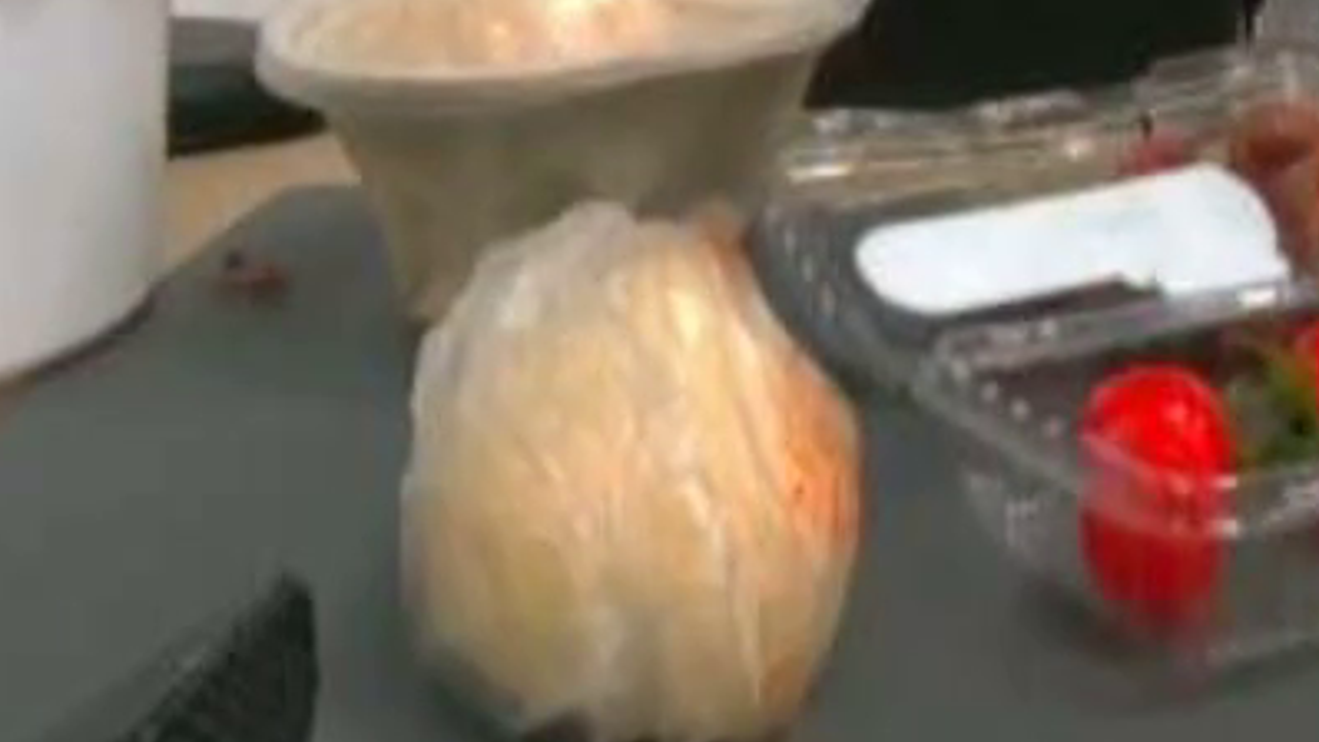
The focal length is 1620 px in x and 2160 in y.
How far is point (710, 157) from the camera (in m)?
0.432
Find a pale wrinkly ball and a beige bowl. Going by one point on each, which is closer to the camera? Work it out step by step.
Pale wrinkly ball: pixel (634, 458), depth ≈ 24.8 cm
Beige bowl: pixel (502, 94), depth ≈ 37.9 cm
Depths: 24.8 < 37.9
Closer to the camera: pale wrinkly ball
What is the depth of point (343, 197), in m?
0.582
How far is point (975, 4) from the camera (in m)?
0.716
